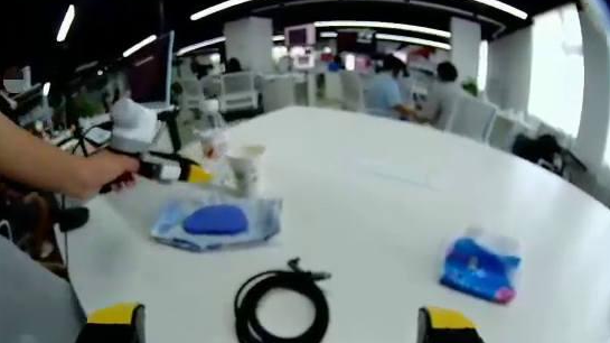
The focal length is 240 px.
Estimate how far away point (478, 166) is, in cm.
53.1
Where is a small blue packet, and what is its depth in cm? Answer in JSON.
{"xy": [469, 261], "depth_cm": 24.4}
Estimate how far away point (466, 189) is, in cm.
42.5
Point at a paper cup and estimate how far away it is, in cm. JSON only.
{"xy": [245, 175], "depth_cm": 42.6}
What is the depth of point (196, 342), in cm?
21.3
